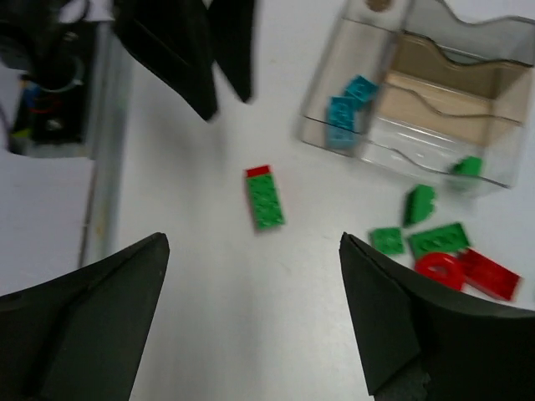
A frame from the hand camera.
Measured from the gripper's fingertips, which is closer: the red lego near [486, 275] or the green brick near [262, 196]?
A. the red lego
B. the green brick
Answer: B
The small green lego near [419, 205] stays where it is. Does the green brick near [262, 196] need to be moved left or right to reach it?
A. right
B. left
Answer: A
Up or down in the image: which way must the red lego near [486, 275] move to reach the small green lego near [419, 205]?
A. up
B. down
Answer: A
